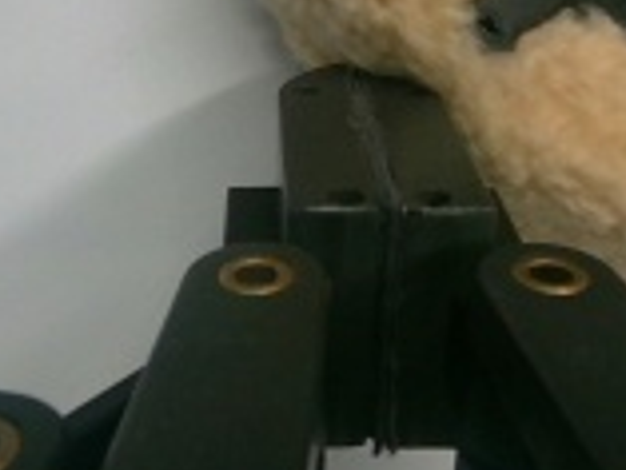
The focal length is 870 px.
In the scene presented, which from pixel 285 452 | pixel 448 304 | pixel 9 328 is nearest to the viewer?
pixel 285 452

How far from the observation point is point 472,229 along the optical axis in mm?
78

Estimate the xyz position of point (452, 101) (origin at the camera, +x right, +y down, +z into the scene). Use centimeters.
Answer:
(1.5, -1.5, 9.5)

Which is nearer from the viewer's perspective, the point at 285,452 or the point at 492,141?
the point at 285,452

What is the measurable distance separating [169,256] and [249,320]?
4.1 centimetres

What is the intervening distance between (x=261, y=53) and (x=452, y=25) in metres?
0.03

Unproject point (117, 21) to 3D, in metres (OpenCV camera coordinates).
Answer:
(-0.026, -0.028, 0.112)

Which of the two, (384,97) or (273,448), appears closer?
(273,448)

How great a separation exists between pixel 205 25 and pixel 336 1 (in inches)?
1.07

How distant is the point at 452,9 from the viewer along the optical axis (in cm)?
9.2

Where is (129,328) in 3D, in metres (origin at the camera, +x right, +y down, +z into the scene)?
(-0.022, 0.011, 0.104)

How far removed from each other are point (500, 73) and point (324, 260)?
3.1 cm

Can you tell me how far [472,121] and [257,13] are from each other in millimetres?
38

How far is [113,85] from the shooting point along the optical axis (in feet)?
0.36

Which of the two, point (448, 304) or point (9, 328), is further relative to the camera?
point (9, 328)

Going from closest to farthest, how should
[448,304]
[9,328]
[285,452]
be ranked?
[285,452]
[448,304]
[9,328]

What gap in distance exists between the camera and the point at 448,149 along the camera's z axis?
0.09 meters

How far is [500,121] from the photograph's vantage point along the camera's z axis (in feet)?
0.31

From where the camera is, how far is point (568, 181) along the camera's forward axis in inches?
3.67

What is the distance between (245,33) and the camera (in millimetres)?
115

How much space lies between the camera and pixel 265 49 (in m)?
0.12

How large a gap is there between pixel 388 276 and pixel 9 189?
0.05m

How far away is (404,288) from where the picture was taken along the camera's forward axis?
79mm
